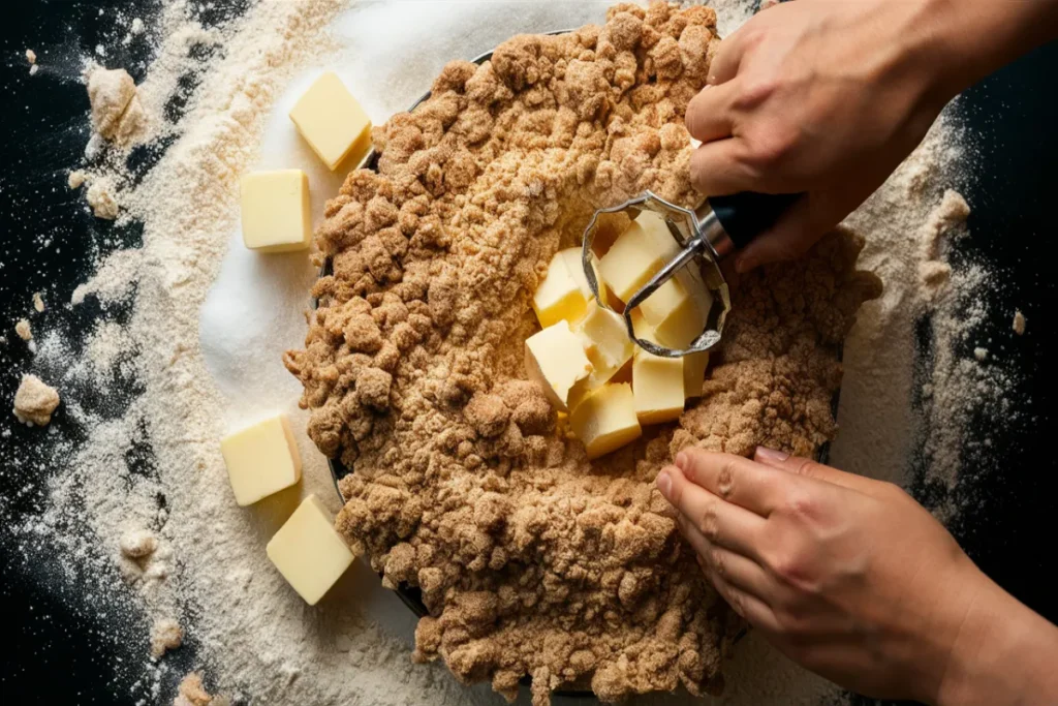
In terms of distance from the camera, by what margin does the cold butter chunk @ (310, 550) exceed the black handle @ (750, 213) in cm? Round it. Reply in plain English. The camera's distance to the cold butter chunk @ (310, 550) is greater than its distance to the black handle @ (750, 213) by 10 centimetres.
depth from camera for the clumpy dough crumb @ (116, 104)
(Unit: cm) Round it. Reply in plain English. The clumpy dough crumb @ (116, 104) has a depth from the camera of 69 centimetres.
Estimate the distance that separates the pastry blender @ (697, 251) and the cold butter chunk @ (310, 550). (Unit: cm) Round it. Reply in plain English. Measured in 3D, the distance from the pastry blender @ (697, 251) to the cold butter chunk @ (310, 550) is 27 centimetres.
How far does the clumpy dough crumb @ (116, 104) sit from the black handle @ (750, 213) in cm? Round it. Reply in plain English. Going straight from the black handle @ (750, 213) to the clumpy dough crumb @ (116, 104) covers 38 centimetres.
